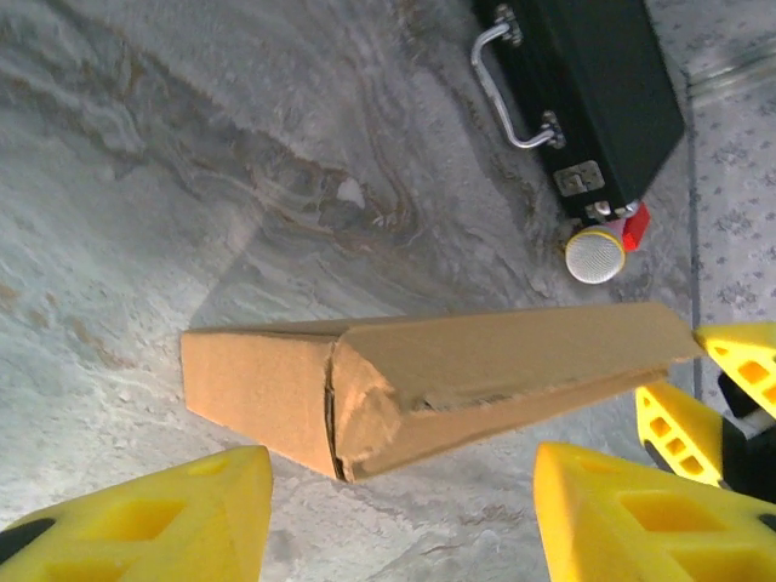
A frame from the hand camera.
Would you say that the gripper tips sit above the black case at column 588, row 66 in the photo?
No.
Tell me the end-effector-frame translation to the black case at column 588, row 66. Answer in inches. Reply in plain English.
In the end effector's own frame, reaching the black case at column 588, row 66 takes a move of 6.2 in to the right, 2.8 in up and 14.6 in forward.
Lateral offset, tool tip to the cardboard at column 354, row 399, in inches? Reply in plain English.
Relative to the jaws, the side-to-side position of the cardboard at column 354, row 399 is 0.5 in to the left.
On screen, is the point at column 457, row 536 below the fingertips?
Yes.
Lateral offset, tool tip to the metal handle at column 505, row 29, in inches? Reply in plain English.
Relative to the jaws, the side-to-side position of the metal handle at column 505, row 29 is 3.4 in to the right.
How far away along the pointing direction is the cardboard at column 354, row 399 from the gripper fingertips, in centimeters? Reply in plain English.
To be level with the cardboard at column 354, row 399, the gripper must still advance 3.0 cm.
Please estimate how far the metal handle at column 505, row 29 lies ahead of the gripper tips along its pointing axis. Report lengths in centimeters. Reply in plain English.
The axial distance from the jaws to the metal handle at column 505, row 29 is 37.5 cm.
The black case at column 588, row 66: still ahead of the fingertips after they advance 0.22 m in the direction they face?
yes
